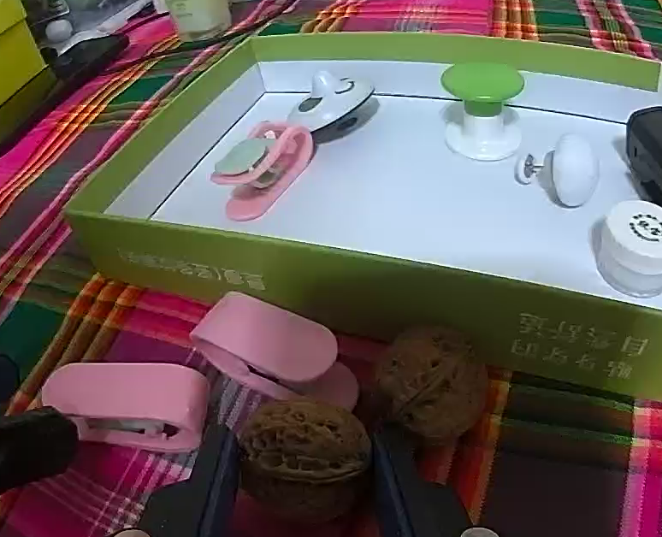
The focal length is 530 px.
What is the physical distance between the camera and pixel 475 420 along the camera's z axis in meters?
0.118

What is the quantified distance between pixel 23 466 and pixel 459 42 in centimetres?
22.6

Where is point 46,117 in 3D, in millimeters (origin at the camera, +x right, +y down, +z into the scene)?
(-209, -117, 340)

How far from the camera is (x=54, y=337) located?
17.7 cm

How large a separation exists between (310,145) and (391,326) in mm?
102

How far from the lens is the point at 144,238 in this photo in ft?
0.522

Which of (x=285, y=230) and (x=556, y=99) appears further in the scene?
(x=556, y=99)

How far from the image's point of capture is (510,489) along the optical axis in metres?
0.114

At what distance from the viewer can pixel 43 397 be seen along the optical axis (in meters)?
0.130

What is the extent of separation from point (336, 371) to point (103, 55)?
1.212 ft

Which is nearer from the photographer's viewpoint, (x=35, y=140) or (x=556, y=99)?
(x=556, y=99)

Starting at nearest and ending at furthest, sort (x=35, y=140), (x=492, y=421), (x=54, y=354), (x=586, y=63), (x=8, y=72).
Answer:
(x=492, y=421), (x=54, y=354), (x=586, y=63), (x=35, y=140), (x=8, y=72)

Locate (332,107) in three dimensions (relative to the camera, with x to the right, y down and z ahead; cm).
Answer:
(0.1, -6.8, 21.4)

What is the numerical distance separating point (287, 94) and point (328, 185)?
88 mm

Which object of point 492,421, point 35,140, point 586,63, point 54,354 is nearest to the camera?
point 492,421

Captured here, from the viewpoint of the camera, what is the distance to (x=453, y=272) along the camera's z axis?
118mm

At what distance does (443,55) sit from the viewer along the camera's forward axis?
0.728ft

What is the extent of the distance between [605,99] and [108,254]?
0.214 meters

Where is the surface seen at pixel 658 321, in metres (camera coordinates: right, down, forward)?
(0.073, 0.010, 0.101)

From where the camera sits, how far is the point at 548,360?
0.125m

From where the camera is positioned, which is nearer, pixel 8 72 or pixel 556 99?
pixel 556 99

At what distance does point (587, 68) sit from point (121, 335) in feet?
0.707

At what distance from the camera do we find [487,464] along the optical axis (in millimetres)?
120
